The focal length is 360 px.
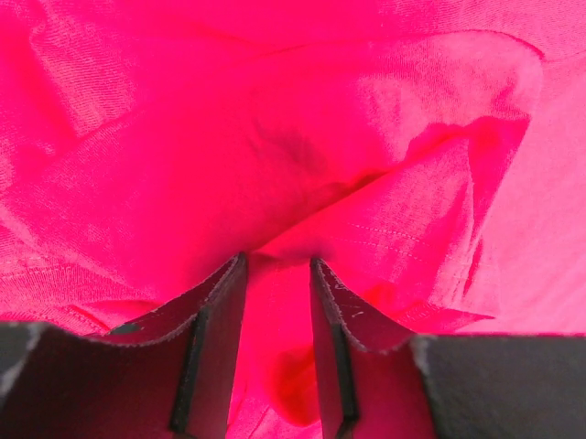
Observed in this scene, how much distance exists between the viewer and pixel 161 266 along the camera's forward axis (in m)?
0.131

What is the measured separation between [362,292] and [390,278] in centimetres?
2.0

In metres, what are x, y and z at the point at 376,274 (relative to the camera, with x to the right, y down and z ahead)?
(0.037, 0.023, 0.155)

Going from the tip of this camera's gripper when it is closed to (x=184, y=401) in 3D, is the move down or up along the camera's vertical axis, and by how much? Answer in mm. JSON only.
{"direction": "down", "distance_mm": 17}

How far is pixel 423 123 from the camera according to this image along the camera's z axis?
143mm

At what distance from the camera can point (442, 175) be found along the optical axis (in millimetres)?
148

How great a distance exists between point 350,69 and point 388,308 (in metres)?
0.114

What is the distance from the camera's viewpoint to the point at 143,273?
129mm

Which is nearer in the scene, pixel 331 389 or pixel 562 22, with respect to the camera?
pixel 331 389

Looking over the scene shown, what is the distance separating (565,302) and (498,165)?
6.77 inches

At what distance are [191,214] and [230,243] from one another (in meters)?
0.020

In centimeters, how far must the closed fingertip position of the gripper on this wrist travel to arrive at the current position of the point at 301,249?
1.2

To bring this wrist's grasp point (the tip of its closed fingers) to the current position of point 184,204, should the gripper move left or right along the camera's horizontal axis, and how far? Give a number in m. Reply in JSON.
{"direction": "left", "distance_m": 0.031}

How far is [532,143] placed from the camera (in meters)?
0.174

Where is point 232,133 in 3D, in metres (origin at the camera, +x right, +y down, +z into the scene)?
(-0.020, -0.030, 0.120)

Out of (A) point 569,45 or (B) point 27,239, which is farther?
(A) point 569,45

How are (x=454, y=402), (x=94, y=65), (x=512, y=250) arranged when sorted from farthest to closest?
(x=512, y=250) > (x=94, y=65) > (x=454, y=402)

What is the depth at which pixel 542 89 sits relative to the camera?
16.1 cm

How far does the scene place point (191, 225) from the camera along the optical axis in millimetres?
128

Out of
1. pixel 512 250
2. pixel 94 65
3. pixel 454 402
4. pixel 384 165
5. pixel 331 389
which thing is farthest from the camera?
pixel 512 250

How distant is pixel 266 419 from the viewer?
0.673ft

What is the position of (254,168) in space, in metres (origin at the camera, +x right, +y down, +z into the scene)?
(-0.013, -0.019, 0.128)

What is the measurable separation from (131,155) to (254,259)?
0.205 ft

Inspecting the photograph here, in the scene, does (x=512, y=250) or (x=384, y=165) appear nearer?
(x=384, y=165)

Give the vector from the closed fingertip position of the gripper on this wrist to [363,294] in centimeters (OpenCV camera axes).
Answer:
(4.0, 1.7, 2.3)

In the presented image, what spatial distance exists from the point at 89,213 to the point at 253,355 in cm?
10.2

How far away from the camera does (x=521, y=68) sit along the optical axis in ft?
0.478
